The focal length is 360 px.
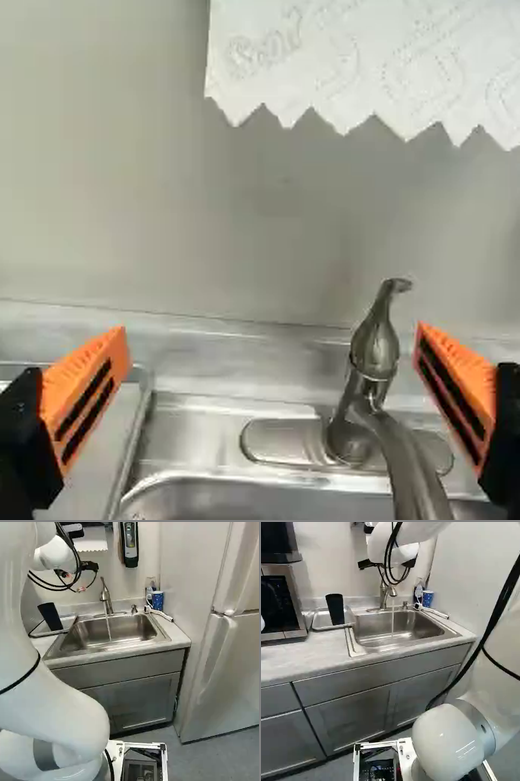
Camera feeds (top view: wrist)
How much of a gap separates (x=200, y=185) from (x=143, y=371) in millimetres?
274

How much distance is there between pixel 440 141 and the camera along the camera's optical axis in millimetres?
338

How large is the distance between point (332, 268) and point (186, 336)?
20.7 centimetres

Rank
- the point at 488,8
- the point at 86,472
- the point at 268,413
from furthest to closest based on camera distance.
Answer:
the point at 268,413 > the point at 86,472 > the point at 488,8

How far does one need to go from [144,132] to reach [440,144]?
0.286 metres

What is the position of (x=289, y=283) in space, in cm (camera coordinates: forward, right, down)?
(44.8, 3.7, 2.9)

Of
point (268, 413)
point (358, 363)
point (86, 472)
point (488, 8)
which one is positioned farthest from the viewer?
point (268, 413)

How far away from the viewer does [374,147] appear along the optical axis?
0.344m

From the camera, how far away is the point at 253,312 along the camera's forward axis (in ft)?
1.569

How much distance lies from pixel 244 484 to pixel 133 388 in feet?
0.618

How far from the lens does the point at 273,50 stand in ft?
0.432

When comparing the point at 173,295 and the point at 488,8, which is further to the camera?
the point at 173,295

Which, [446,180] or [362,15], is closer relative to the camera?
[362,15]

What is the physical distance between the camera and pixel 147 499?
41.4 cm

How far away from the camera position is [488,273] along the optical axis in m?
0.423

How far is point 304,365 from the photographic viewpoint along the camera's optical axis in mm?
492

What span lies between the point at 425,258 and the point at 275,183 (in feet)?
0.649

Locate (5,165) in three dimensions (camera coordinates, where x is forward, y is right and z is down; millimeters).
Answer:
(379, -266, -99)

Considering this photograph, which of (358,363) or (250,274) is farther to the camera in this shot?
(250,274)

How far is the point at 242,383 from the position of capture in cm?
51.2

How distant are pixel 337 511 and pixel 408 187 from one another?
1.271ft

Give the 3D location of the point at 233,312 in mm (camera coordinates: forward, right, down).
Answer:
(480, -35, 68)

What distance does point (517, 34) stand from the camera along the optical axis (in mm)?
125
